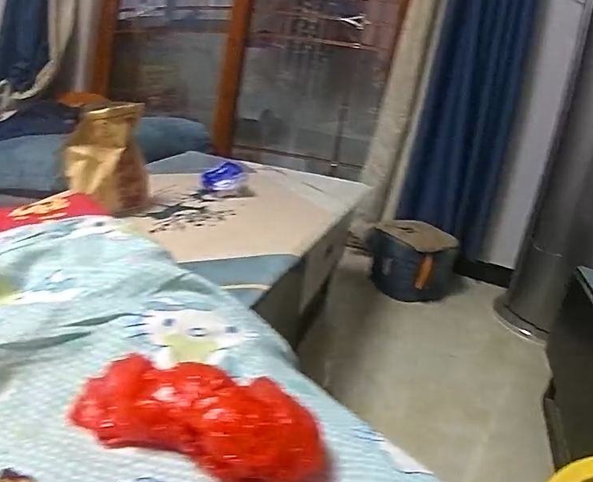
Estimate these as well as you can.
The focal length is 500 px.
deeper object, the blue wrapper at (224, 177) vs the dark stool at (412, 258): the dark stool
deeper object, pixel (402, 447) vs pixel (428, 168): pixel (428, 168)
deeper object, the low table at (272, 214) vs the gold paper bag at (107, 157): the low table
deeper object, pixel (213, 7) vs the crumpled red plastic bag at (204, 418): pixel (213, 7)
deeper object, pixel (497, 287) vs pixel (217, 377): pixel (497, 287)
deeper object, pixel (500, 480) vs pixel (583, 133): pixel (583, 133)
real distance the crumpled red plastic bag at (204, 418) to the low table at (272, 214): 1.00 m
